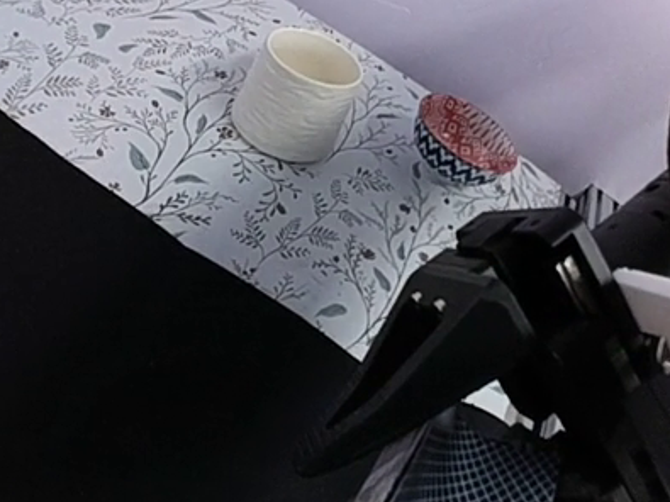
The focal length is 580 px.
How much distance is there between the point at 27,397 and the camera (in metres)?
0.286

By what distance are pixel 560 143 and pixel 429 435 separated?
687 millimetres

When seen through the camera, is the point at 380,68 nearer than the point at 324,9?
Yes

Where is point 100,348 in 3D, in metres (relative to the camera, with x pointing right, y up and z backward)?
(-0.141, -0.058, -0.326)

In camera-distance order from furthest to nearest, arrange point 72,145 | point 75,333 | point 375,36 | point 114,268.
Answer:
point 375,36 → point 72,145 → point 114,268 → point 75,333

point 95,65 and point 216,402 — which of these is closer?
point 216,402

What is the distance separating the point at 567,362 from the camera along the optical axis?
0.143 meters

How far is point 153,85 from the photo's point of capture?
500 millimetres

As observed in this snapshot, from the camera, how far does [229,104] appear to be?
0.528 m

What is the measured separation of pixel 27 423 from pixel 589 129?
721mm

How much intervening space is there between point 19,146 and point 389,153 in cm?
35.2

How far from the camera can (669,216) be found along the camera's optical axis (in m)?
0.165

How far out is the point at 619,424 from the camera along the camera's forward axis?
0.468ft

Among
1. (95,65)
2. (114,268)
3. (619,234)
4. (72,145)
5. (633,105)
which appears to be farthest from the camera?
(633,105)

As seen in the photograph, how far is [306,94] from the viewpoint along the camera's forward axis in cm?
45.4

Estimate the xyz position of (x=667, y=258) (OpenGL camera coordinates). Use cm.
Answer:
(10.3, -0.2, -15.8)

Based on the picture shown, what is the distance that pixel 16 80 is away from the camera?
16.99 inches

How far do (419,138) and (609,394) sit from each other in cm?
43.6

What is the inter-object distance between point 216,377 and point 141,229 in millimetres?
121

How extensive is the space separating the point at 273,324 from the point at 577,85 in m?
0.540

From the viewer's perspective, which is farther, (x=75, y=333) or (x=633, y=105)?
(x=633, y=105)

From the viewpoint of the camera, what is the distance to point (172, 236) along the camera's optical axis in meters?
0.399

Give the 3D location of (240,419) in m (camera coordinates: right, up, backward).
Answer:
(-0.058, -0.100, -0.333)
